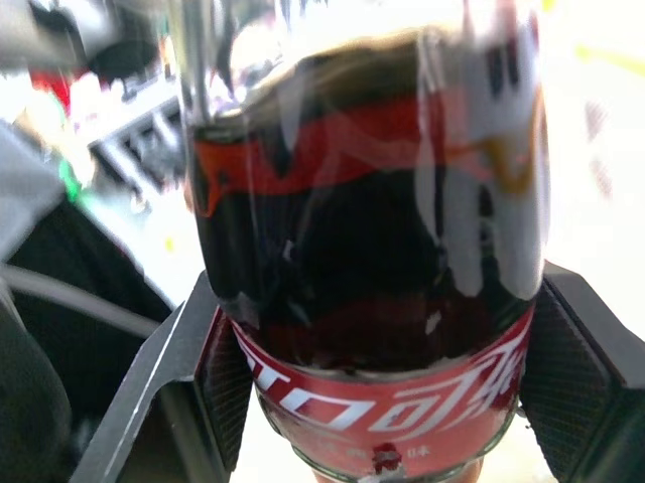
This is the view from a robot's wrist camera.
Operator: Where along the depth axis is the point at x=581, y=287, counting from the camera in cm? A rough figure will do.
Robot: roughly 7 centimeters
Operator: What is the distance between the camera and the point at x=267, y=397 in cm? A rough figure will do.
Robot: roughly 7 centimeters
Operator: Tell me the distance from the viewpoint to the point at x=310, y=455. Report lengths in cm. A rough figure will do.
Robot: roughly 7 centimeters
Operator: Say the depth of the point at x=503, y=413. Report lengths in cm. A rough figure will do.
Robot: roughly 7 centimeters
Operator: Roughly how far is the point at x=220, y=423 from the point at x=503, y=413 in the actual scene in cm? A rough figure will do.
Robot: roughly 5 centimeters
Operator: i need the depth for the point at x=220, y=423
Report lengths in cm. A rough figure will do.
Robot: roughly 6 centimeters
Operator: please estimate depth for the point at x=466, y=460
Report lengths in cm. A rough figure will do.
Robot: roughly 7 centimeters
